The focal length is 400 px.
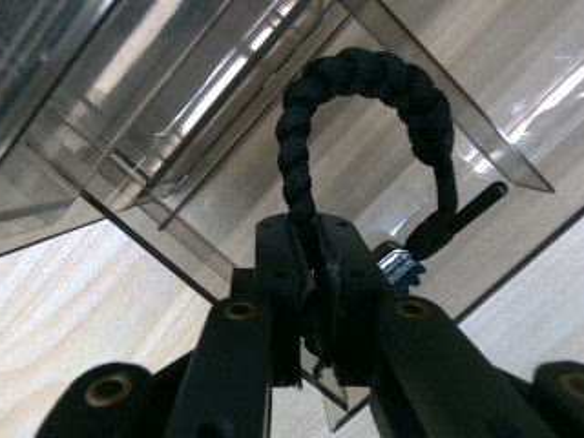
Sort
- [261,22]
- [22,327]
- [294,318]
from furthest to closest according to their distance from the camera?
[22,327] > [261,22] > [294,318]

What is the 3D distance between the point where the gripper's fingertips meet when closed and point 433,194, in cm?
6.0

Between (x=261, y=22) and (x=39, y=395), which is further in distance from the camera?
(x=39, y=395)

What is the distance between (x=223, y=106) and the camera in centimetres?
14.1

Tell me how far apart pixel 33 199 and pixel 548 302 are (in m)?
0.169

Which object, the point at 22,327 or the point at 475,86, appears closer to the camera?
the point at 475,86

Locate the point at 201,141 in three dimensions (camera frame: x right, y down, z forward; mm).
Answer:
(-33, -28, 143)

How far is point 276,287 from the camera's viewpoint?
75 millimetres

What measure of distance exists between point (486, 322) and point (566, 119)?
3.06 inches

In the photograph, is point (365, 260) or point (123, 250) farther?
point (123, 250)

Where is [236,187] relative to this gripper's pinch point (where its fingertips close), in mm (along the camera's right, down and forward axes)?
(-24, -19, 33)

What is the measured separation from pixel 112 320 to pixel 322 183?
0.102 metres

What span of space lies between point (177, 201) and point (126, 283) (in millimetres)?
41

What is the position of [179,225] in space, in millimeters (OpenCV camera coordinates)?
(-43, 2, 150)

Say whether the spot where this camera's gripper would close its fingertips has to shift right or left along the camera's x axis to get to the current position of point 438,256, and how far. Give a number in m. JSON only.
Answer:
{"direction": "right", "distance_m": 0.051}

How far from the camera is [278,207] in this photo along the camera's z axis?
14.8 centimetres

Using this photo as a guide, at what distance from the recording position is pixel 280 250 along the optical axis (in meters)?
0.088

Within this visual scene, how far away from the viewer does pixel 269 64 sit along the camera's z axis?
0.453 ft

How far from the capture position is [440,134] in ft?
0.304

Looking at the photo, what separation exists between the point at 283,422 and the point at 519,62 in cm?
16.3

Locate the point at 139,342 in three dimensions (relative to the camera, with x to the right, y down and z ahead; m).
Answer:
(-0.063, 0.051, 0.160)

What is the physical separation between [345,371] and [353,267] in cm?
2.0

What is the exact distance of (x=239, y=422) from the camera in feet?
0.155

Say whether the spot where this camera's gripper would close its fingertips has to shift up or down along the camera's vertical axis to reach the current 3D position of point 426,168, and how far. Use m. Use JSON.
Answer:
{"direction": "up", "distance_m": 0.026}

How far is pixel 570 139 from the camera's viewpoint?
0.467 feet

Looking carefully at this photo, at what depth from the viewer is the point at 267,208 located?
14.8 centimetres

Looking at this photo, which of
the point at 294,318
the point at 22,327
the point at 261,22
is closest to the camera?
the point at 294,318
